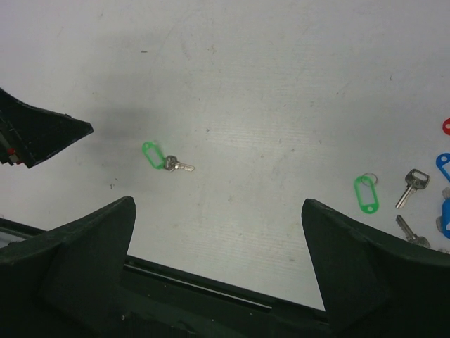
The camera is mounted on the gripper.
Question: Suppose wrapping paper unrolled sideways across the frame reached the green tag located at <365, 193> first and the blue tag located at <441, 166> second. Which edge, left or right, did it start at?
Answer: left

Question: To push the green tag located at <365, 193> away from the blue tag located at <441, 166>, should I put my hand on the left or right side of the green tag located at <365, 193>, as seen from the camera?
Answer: right

